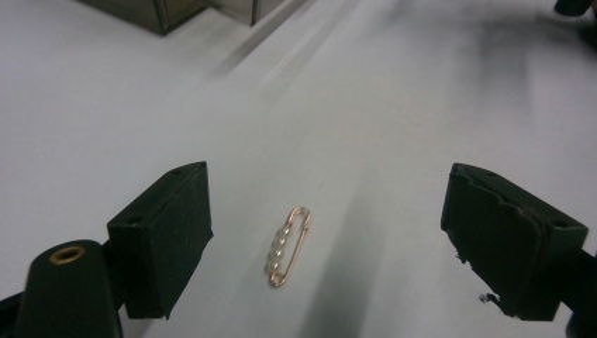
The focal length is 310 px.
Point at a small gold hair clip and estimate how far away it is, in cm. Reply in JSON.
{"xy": [279, 278], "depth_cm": 12.9}
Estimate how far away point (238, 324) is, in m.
0.117
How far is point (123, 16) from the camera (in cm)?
22.1
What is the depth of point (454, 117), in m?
0.203
